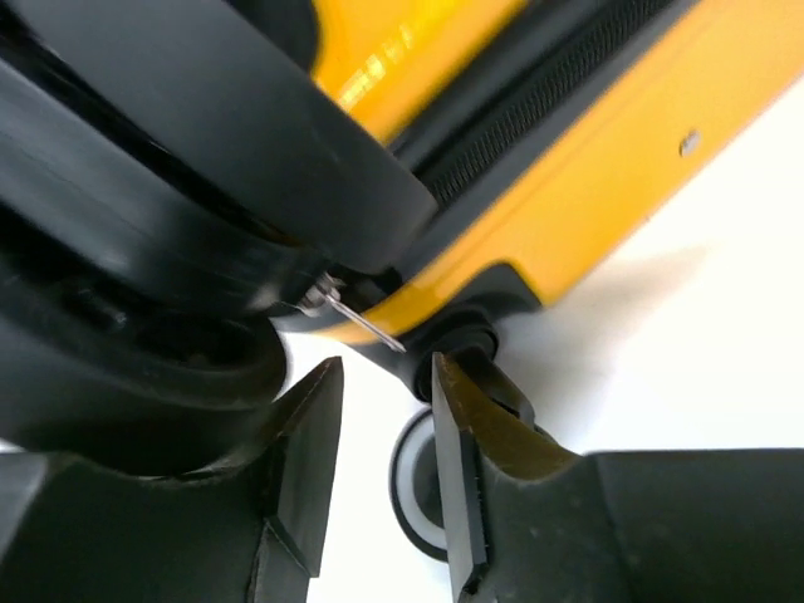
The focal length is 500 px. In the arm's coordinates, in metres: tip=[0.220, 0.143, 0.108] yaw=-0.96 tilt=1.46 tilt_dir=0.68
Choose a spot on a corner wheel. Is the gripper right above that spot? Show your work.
Corner wheel: pixel (415, 484)
Spot straight below the gripper: (510, 443)
Error right in the image ~ -0.020 m
Error up in the image ~ -0.022 m
Image right, in the arm's axes = (cos(yaw), sin(yaw)) = (cos(-0.96), sin(-0.96)) = (0.574, -0.819)
Image up, in the arm's axes = (-sin(yaw), cos(yaw)) = (0.819, 0.574)
Move = error right * image right + error up * image up = -0.020 * (0.574, -0.819) + (-0.022) * (0.819, 0.574) = (-0.029, 0.004) m
Goal = tip + move = (0.220, 0.143) + (-0.029, 0.004) = (0.191, 0.147) m
Length of the move = sqrt((-0.029)**2 + 0.004**2) = 0.029 m
Lined up (within 0.02 m)? 0.029 >= 0.02, so no
